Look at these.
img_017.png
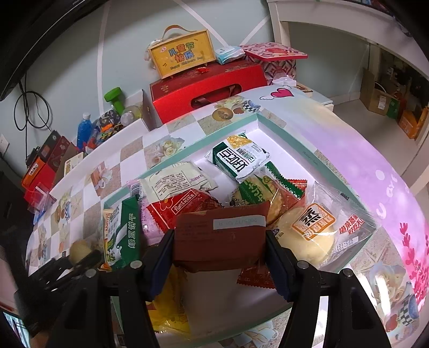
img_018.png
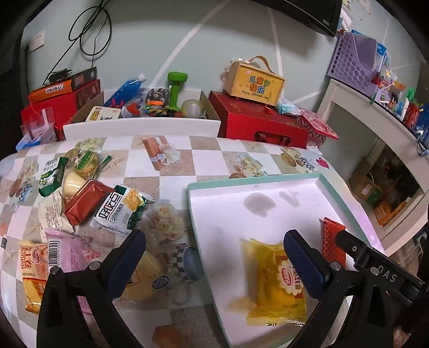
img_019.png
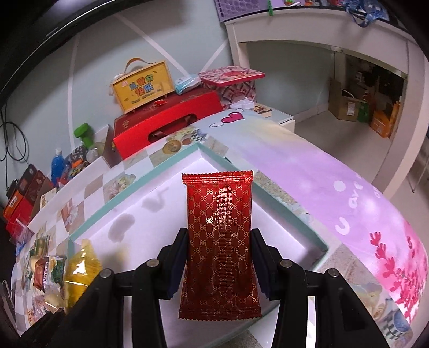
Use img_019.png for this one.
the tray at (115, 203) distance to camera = 222 millimetres
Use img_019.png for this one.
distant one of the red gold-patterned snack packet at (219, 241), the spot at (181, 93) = the spot at (181, 93)
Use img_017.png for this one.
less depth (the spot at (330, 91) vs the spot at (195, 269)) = the spot at (195, 269)
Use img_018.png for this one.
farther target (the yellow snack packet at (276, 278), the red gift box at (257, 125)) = the red gift box
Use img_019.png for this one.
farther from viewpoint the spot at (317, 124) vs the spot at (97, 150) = the spot at (317, 124)
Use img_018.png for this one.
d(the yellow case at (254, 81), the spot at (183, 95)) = 271 millimetres
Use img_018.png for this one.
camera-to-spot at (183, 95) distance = 561 millimetres
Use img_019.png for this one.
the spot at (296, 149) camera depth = 237 millimetres
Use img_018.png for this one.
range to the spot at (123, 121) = 303 millimetres
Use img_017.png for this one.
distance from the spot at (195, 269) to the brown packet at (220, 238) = 32 millimetres
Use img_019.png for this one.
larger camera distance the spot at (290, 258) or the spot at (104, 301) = the spot at (290, 258)
